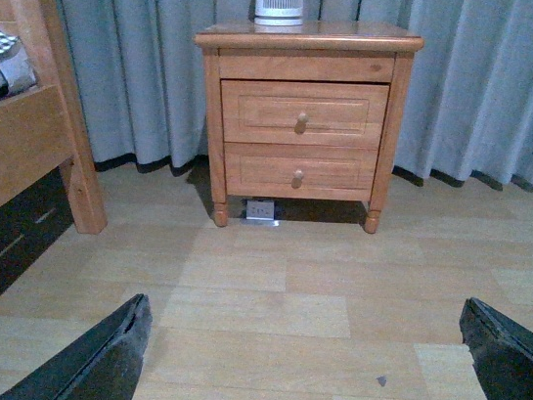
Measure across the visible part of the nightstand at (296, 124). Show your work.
Physical span ≈ 43.5 cm
Opposite edges: (207, 121), (399, 128)
Span in pixels = √((399 − 207)² + (128 − 121)²) = 192 px
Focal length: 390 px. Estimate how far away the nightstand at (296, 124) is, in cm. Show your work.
Depth = focal length × physical span ÷ span in pixels = 390 × 43.5 ÷ 192 = 88.4 cm
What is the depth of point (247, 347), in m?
0.74
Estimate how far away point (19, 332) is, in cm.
76.1
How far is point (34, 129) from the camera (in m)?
0.76
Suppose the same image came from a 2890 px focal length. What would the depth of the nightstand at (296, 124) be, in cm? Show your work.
Depth = focal length × physical span ÷ span in pixels = 2890 × 43.5 ÷ 192 = 654.8 cm
